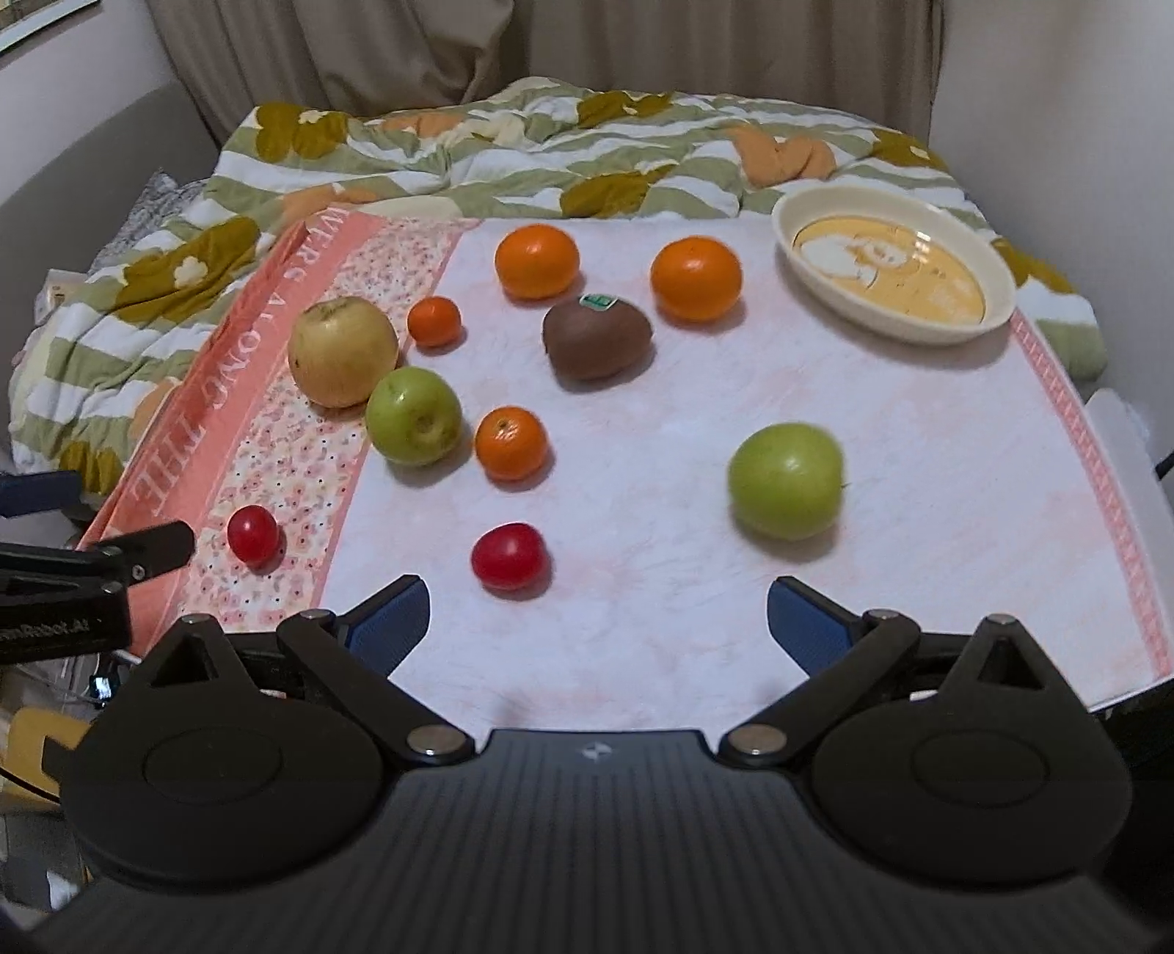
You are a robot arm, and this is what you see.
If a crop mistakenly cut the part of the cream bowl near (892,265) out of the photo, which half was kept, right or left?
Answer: left
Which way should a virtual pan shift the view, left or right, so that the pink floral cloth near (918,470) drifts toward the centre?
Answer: right
